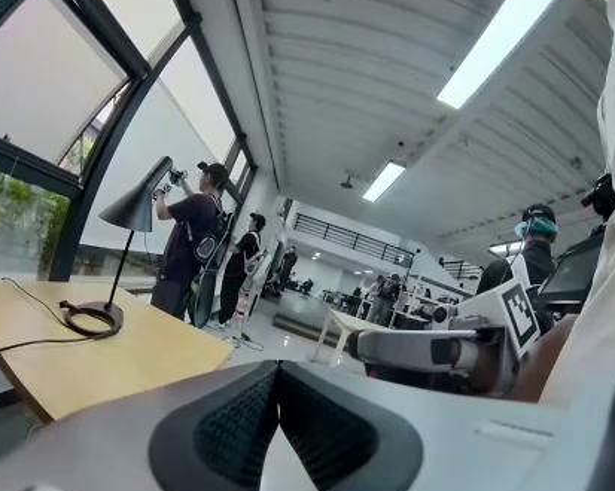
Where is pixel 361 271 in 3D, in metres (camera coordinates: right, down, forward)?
(1.121, 0.538, 4.658)

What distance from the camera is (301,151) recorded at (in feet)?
11.467

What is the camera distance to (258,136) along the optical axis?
289.0 centimetres

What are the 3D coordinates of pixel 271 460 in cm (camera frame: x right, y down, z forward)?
(-18.2, 140.7, 110.3)

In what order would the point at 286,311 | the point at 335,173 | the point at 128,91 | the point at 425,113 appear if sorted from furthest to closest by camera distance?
the point at 286,311 > the point at 335,173 > the point at 425,113 > the point at 128,91

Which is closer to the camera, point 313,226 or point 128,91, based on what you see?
point 128,91

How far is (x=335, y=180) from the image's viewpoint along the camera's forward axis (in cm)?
416.2

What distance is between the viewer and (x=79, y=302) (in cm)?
43.6

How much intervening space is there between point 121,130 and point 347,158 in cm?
296.3

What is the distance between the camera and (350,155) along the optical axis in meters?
3.214

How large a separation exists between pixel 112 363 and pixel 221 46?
7.462 feet

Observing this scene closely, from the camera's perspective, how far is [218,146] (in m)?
2.416

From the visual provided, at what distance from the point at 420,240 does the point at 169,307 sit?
15.188 ft

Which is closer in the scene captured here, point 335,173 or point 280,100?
point 280,100

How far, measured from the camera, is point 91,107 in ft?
2.791

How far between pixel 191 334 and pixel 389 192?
3.880m

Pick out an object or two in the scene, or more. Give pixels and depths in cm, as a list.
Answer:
- lamp (134, 203): 45.3 cm

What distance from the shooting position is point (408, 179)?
3241 mm
